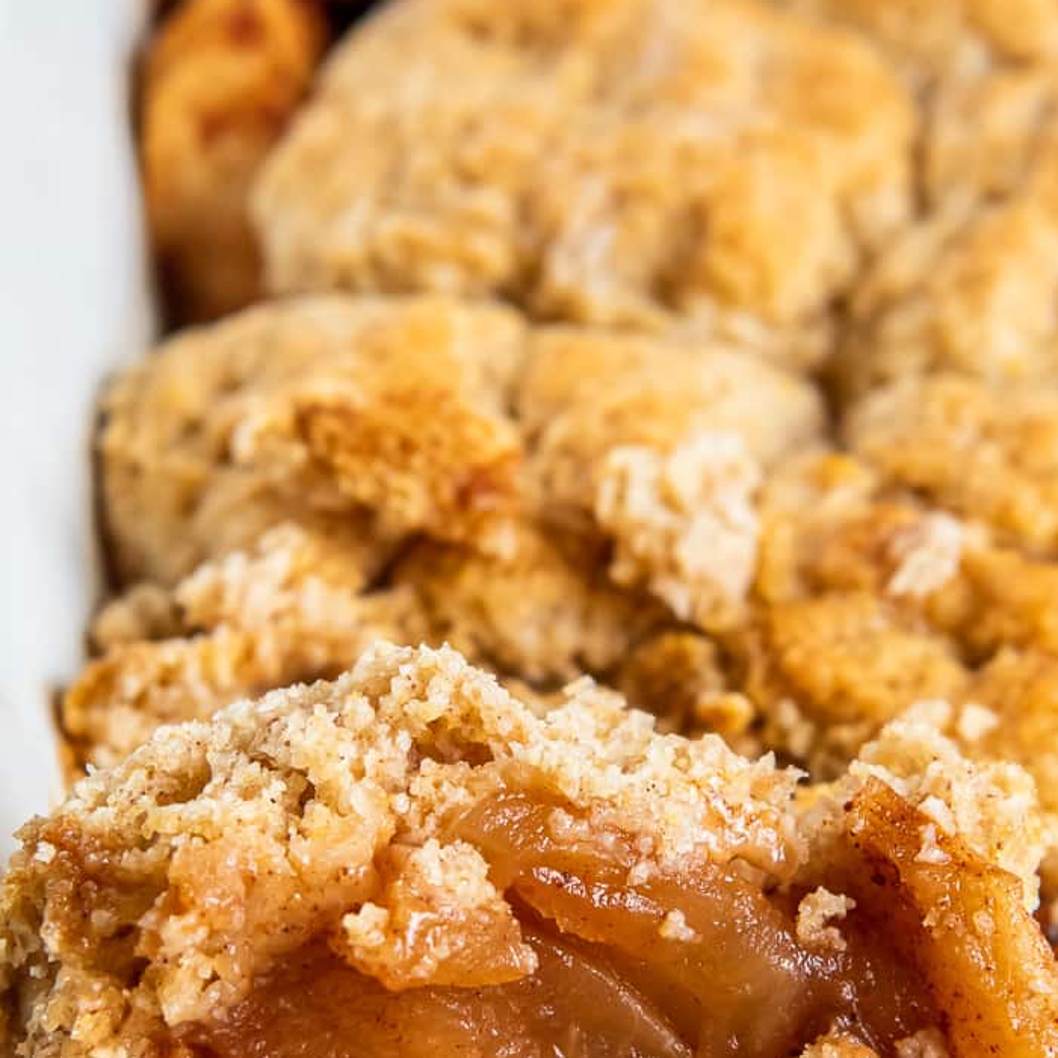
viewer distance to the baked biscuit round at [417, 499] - 38.6 cm
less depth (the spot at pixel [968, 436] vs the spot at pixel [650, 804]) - the spot at pixel [650, 804]
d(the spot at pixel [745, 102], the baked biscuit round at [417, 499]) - 7.0 cm
